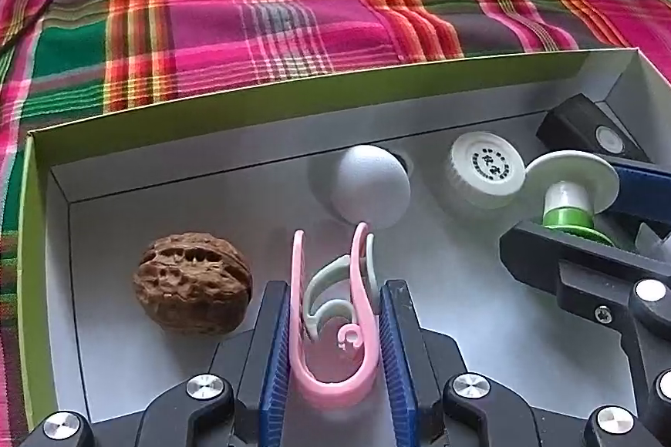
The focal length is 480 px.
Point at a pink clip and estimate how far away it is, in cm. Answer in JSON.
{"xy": [358, 337], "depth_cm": 10.9}
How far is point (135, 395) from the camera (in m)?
0.107
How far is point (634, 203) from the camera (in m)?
0.136
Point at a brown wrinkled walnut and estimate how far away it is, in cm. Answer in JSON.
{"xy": [190, 278], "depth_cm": 10.6}
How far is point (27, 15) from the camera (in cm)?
20.0
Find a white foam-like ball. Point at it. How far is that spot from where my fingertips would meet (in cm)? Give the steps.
Where the fingertips would meet: pixel (333, 298), depth: about 13.1 cm
White foam-like ball: pixel (371, 188), depth: about 13.4 cm
Forward = object depth - fingertip depth = 13.4 - 13.1 = 0.3 cm
Right of the fingertips: about 1.1 cm
Down from the fingertips: about -3.1 cm
Straight-line distance = sqrt(forward^2 + right^2 + down^2) = sqrt(0.3^2 + 1.1^2 + (-3.1)^2) = 3.3 cm
